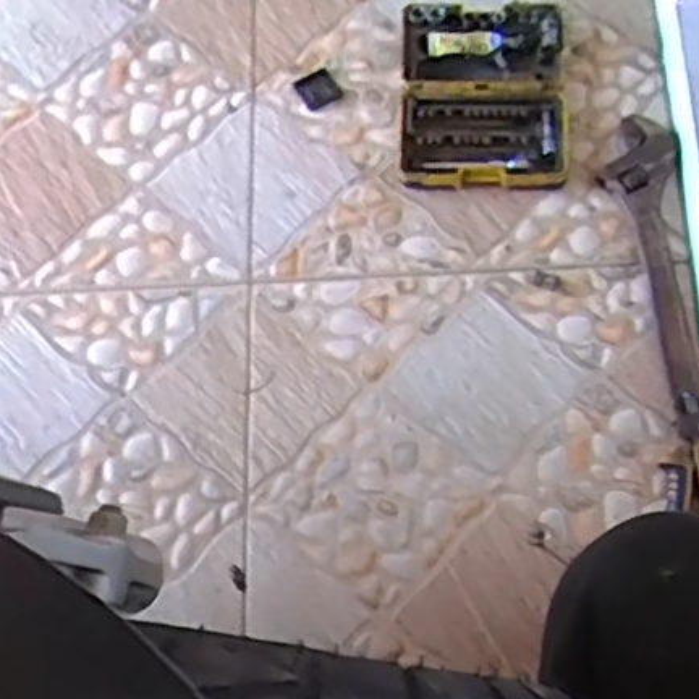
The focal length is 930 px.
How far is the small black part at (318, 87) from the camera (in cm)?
89.1
